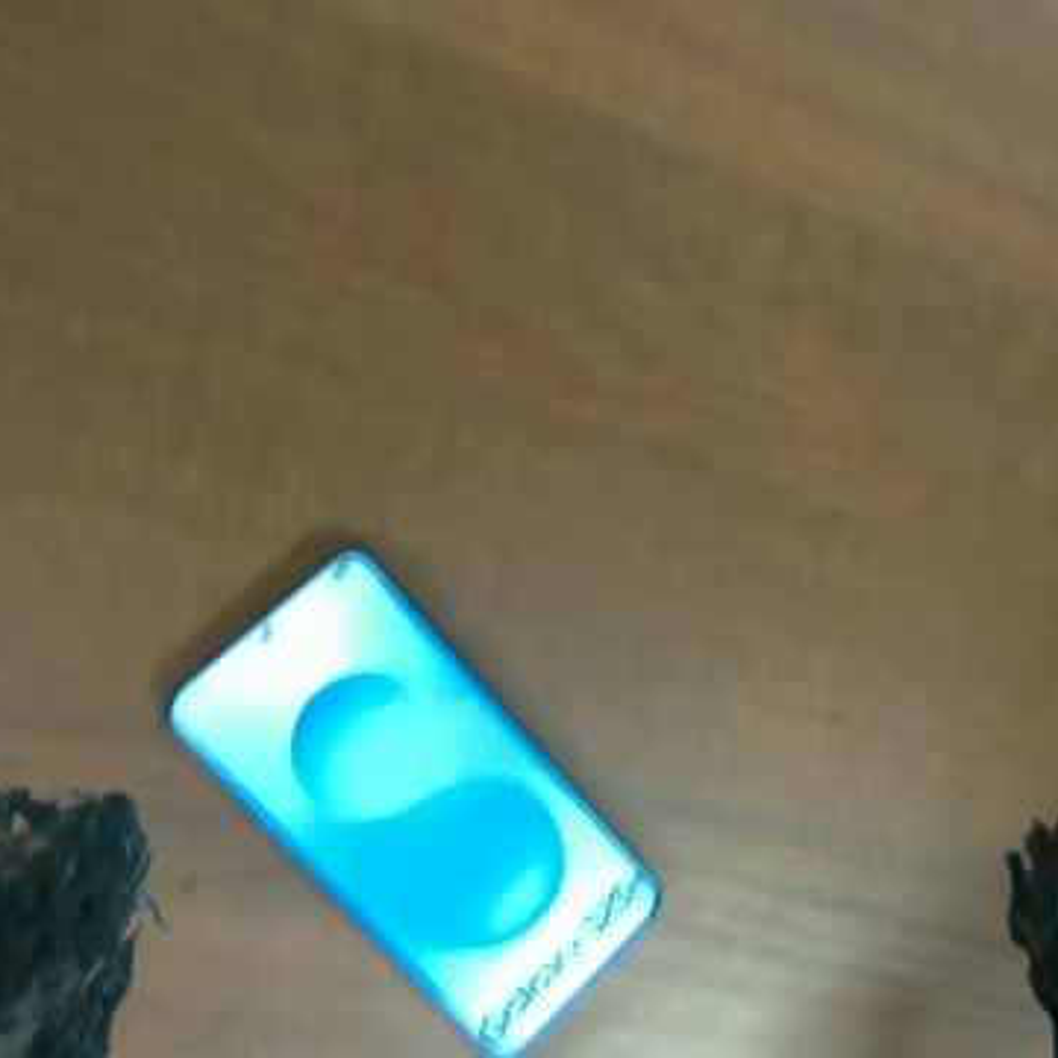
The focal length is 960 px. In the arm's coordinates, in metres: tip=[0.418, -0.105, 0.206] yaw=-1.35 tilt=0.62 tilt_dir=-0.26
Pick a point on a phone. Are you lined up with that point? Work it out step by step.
Phone: pixel (339, 718)
Spot straight below the gripper: (384, 691)
Offset right in the picture ≈ -0.013 m
Offset up in the picture ≈ -0.008 m
Picture right, in the arm's axes = (cos(yaw), sin(yaw)) = (cos(-1.35), sin(-1.35)) = (0.219, -0.976)
Picture up, in the arm's axes = (-sin(yaw), cos(yaw)) = (0.976, 0.219)
Move = offset right * picture right + offset up * picture up = -0.013 * (0.219, -0.976) + (-0.008) * (0.976, 0.219) = (-0.011, 0.011) m
Goal = tip + move = (0.418, -0.105) + (-0.011, 0.011) = (0.407, -0.094) m
Distance to move = sqrt((-0.011)^2 + 0.011^2) = 0.016 m
Lined up (within 0.02 m)? 0.016 < 0.02, so yes
